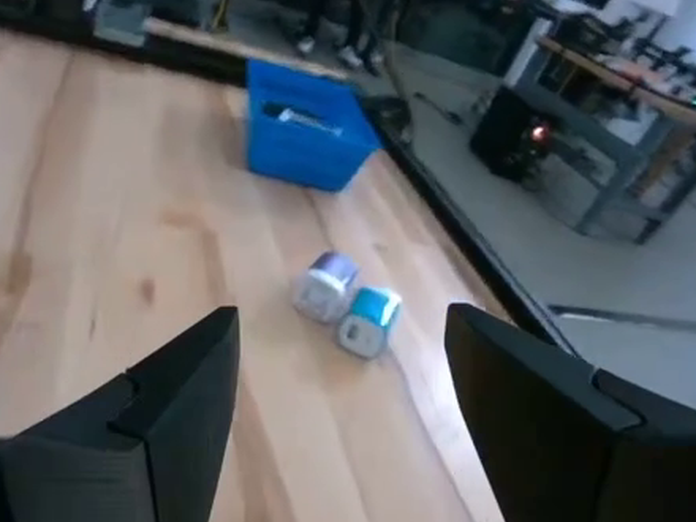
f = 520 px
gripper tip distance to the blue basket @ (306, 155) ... 351 millimeters
